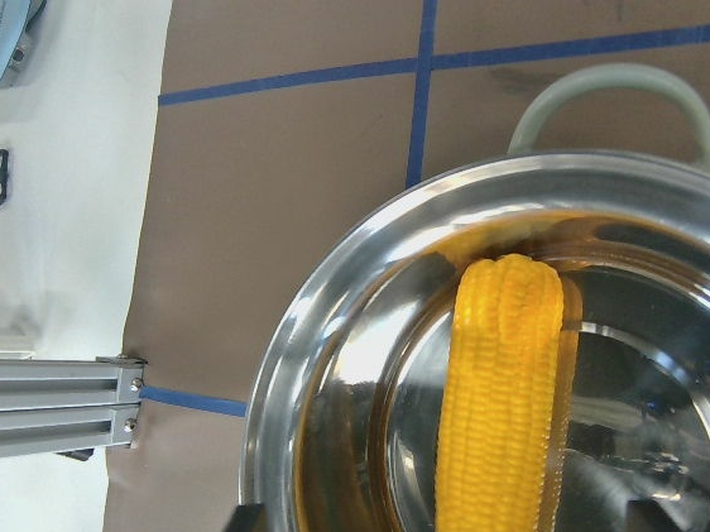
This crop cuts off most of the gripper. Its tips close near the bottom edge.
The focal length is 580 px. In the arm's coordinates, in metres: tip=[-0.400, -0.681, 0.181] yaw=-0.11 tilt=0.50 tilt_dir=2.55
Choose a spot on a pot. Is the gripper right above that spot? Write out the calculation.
Pot: at (701, 341)
Going straight down, the gripper lands at: (519, 468)
Offset right in the picture ~ 0.070 m
Offset up in the picture ~ 0.050 m
Picture right, in the arm's axes = (cos(yaw), sin(yaw)) = (cos(-0.11), sin(-0.11)) = (0.994, -0.110)
Picture up, in the arm's axes = (-sin(yaw), cos(yaw)) = (0.110, 0.994)
Move = offset right * picture right + offset up * picture up = 0.070 * (0.994, -0.110) + 0.050 * (0.110, 0.994) = (0.075, 0.042) m
New position = tip + move = (-0.400, -0.681) + (0.075, 0.042) = (-0.325, -0.639) m
Length of the move = sqrt(0.075**2 + 0.042**2) = 0.086 m
Lined up (within 0.02 m)? 0.086 >= 0.02, so no
